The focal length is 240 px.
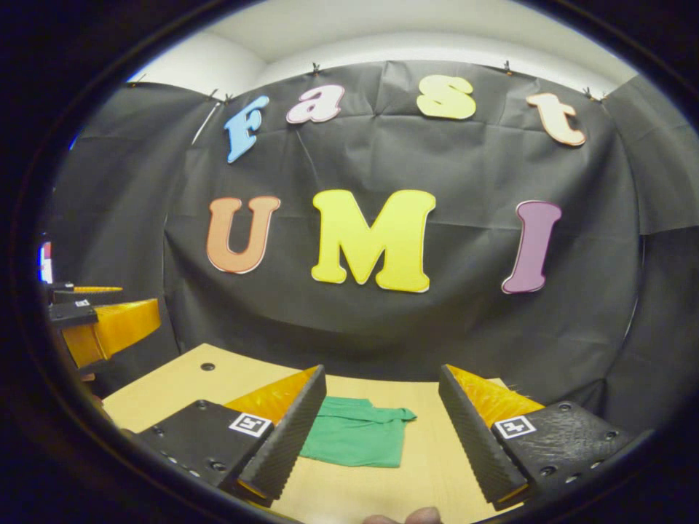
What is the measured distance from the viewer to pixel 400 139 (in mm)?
626

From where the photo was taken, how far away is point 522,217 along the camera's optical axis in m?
0.506

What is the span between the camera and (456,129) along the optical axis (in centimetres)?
57.4

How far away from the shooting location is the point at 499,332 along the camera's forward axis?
0.569m

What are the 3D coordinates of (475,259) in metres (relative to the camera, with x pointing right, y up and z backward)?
(0.334, 0.010, -0.558)

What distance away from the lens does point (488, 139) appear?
21.42 inches

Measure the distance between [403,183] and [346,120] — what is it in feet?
1.147

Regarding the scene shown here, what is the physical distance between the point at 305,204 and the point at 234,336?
625 mm

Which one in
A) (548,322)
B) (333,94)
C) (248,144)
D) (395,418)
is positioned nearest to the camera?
(395,418)

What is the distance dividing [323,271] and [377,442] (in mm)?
545

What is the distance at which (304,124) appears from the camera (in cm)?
70.2

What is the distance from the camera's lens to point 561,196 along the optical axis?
458mm

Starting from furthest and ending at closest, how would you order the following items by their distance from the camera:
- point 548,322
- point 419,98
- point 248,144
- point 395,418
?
1. point 248,144
2. point 419,98
3. point 548,322
4. point 395,418

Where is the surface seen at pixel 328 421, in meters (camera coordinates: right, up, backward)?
(-0.070, -0.424, -0.430)

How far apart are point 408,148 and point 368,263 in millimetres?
419

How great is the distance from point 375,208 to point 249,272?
473mm

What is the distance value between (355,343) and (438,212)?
19.92 inches

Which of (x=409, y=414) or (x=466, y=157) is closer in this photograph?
(x=409, y=414)

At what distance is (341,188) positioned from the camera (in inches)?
26.57

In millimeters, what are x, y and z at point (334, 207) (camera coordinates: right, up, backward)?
(-48, 185, -678)

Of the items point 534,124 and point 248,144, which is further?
point 248,144

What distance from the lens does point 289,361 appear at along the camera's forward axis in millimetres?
755

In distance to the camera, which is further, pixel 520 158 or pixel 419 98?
pixel 419 98
